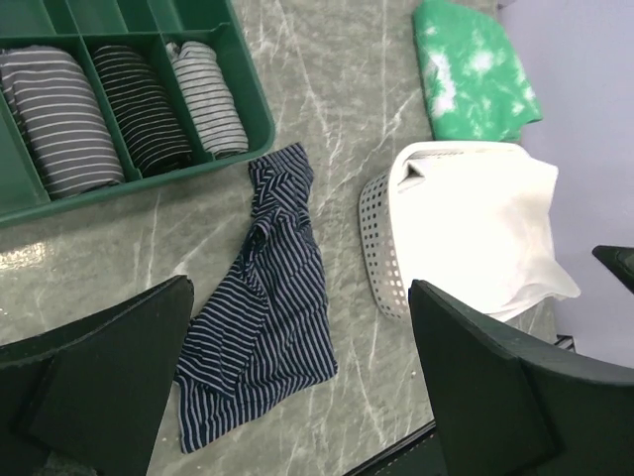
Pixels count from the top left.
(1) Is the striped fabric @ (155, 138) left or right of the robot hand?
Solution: Left.
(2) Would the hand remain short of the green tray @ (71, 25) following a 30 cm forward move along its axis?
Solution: Nope.
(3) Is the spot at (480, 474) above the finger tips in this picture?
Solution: Nope.
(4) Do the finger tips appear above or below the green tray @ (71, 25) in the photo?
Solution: Below.
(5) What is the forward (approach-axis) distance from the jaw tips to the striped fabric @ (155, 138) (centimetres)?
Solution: Approximately 17.2 cm.
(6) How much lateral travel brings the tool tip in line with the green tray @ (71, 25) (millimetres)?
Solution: Left 182 mm.
